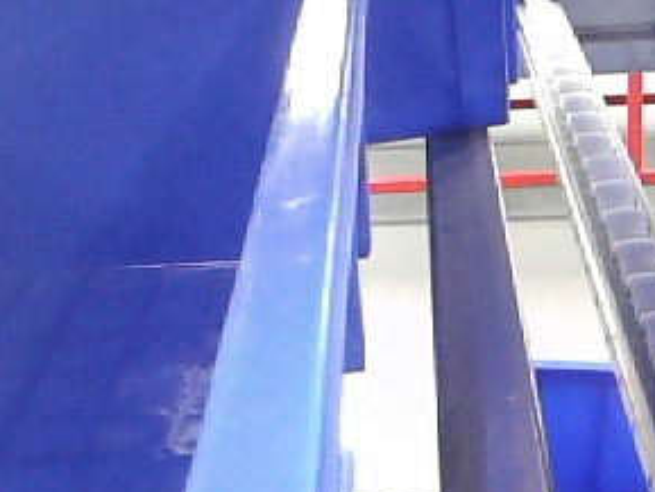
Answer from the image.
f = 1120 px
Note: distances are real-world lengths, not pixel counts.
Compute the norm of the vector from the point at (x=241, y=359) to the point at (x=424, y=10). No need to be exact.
47 centimetres
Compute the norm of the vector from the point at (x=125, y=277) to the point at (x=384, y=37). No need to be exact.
20 centimetres
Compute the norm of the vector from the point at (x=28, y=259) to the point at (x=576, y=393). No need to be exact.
65 centimetres
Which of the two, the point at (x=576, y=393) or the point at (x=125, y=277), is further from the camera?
The point at (x=576, y=393)
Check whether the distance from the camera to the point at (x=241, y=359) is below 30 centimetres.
Yep
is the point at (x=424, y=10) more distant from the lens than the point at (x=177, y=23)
Yep
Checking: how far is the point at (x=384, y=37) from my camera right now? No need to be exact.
64 centimetres
